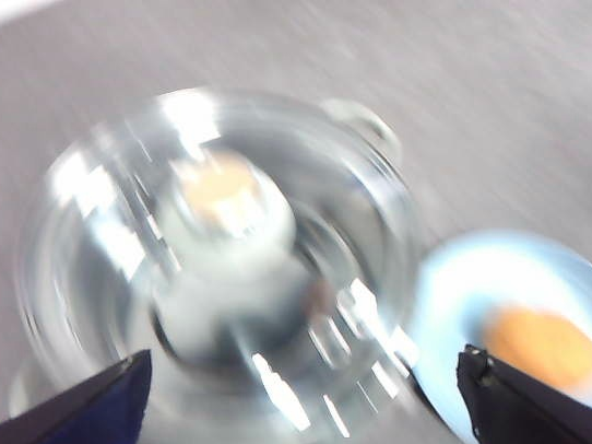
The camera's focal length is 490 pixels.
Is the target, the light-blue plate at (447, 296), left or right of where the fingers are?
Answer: right
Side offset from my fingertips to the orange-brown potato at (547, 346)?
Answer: 17.8 centimetres to the right
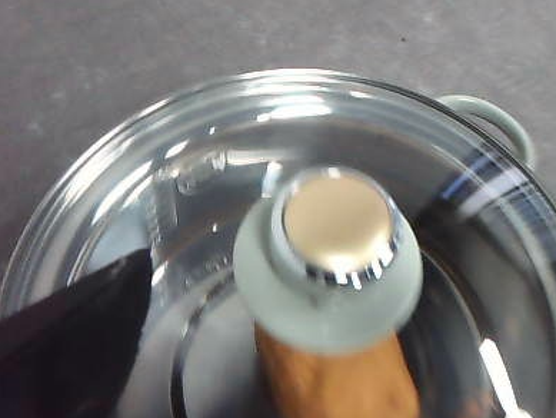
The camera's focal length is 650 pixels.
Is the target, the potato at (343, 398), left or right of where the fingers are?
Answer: left
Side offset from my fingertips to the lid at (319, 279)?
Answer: 1.8 centimetres to the left
